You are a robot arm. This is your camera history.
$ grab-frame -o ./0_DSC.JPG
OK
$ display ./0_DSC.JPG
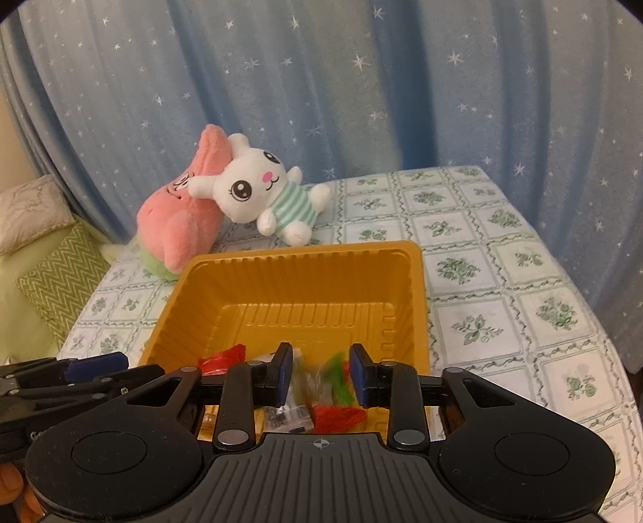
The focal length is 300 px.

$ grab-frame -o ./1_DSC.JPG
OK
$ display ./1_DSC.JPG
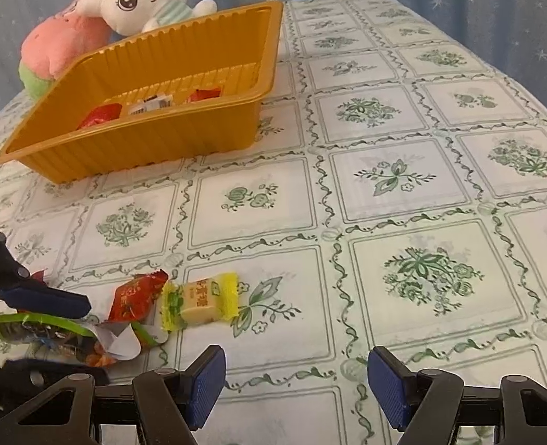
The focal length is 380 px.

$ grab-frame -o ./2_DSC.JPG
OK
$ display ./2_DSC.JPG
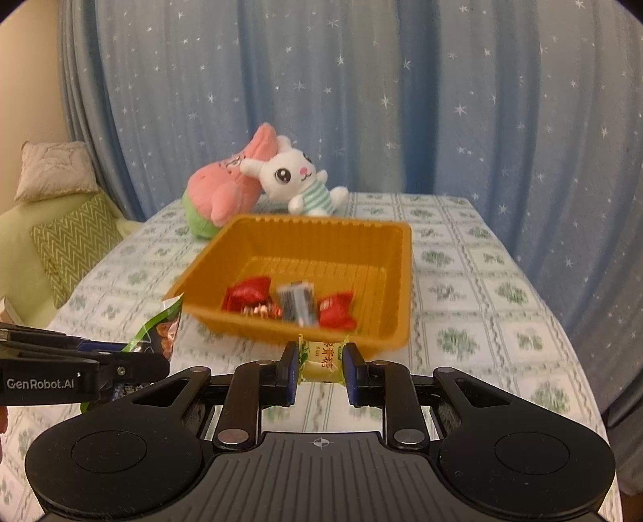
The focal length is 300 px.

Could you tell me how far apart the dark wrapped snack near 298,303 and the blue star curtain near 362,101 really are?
51.1 cm
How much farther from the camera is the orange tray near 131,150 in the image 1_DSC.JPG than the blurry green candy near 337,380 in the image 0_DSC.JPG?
5.7 cm
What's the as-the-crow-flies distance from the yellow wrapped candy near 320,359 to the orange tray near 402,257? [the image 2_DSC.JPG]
23.8 cm
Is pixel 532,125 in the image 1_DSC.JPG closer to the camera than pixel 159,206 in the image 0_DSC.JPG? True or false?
True
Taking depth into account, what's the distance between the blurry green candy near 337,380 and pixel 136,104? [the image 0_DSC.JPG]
86.8 cm
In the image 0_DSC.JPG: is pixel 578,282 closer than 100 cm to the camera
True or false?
True
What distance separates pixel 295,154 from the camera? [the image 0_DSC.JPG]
64.5 cm
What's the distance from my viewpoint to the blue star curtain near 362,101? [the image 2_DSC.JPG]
59.6 cm
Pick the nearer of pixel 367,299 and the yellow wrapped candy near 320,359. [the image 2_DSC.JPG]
The yellow wrapped candy near 320,359
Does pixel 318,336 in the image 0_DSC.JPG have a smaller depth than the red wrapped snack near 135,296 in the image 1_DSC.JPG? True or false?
False
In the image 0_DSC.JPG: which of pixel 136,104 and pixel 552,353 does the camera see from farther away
Pixel 136,104
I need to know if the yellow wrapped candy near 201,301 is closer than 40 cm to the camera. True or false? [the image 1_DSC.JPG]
True
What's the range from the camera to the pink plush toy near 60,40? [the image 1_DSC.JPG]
43.5 cm
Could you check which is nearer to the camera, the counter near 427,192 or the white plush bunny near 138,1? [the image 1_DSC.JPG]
The counter
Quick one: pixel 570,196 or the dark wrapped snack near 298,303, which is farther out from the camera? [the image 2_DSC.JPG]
Pixel 570,196
